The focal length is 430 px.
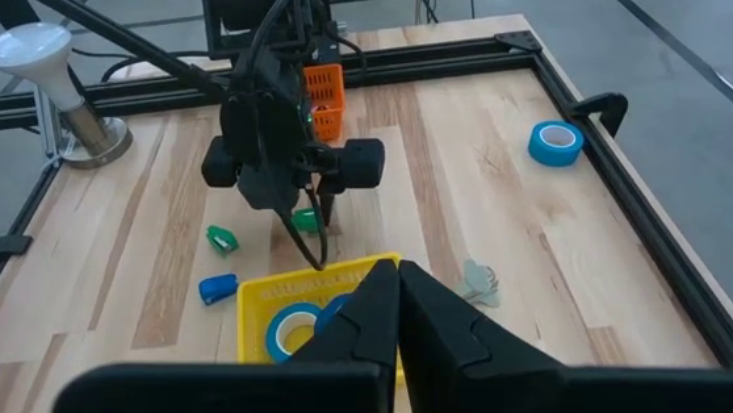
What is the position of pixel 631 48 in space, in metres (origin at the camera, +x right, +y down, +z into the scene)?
(1.374, -0.823, 2.229)

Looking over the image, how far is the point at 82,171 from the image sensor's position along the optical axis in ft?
1.949

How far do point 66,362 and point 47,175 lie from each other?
12.35 inches

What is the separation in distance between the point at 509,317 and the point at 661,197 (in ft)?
4.890

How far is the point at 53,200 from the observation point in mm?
560

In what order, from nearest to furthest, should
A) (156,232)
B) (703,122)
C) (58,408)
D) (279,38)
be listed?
(58,408), (279,38), (156,232), (703,122)

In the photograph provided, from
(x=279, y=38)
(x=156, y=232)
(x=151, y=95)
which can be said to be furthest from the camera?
(x=151, y=95)

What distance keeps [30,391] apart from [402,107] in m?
0.552

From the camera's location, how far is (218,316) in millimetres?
433

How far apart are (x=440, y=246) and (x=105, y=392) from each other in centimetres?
45.0

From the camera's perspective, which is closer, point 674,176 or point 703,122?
point 674,176

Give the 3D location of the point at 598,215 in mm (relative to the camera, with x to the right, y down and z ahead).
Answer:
(261, 10, 486)

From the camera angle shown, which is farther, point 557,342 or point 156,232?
point 156,232

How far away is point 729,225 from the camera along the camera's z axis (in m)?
1.468

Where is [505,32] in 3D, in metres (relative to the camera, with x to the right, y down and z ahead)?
(0.232, -0.292, 0.717)

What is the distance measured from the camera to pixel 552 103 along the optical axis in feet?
2.035

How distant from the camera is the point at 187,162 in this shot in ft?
1.941

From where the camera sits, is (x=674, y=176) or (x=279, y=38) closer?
(x=279, y=38)

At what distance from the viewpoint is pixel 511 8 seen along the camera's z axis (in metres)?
2.613

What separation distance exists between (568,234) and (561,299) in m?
0.082

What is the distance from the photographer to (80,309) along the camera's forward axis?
17.62 inches

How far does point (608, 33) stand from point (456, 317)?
2.792m

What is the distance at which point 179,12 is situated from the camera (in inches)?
113.87
